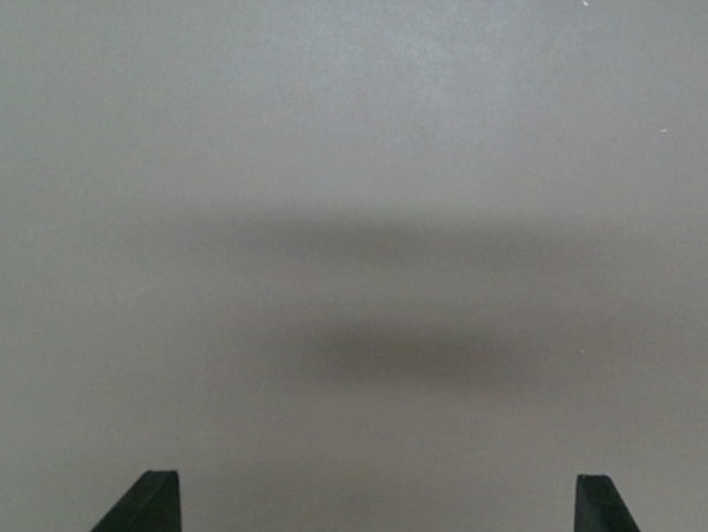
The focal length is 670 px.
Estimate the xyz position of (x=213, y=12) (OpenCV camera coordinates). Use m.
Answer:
(-0.090, -0.164, 0.439)

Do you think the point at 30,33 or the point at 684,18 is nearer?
the point at 684,18

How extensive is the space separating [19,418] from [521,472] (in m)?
0.361

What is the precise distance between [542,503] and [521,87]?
0.302 metres

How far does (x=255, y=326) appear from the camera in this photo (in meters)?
0.478

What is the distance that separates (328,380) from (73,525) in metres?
0.247

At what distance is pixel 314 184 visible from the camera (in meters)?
0.455

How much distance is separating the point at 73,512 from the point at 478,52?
1.470ft

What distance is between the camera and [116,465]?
52.6cm

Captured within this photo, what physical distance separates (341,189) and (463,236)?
8.8 cm

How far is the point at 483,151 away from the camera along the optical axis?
0.440 metres

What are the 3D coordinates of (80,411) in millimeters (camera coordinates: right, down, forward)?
(-193, 103, 502)

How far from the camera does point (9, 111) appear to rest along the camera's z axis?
1.526ft

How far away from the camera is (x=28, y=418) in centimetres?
50.7

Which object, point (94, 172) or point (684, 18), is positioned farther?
point (94, 172)

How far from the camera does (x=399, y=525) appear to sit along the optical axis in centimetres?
49.8

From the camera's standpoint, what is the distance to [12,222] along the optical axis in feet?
1.573

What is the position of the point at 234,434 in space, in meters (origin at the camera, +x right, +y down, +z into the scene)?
(-0.084, 0.119, 0.495)

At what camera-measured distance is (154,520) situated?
132mm

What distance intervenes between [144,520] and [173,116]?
36.7 cm

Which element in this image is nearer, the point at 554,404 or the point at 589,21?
the point at 589,21
